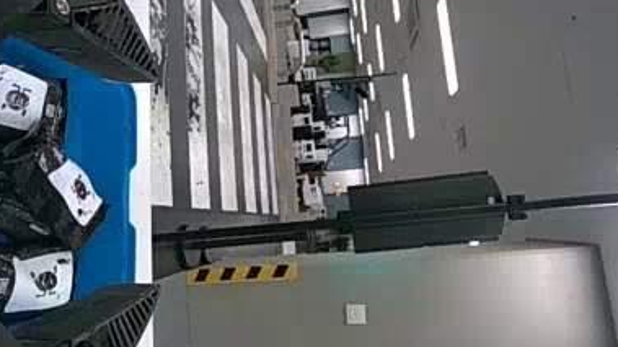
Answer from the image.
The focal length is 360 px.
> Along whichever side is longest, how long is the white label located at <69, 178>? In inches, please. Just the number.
2.4
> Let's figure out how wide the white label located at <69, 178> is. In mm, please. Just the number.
32
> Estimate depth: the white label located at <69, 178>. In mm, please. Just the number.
375
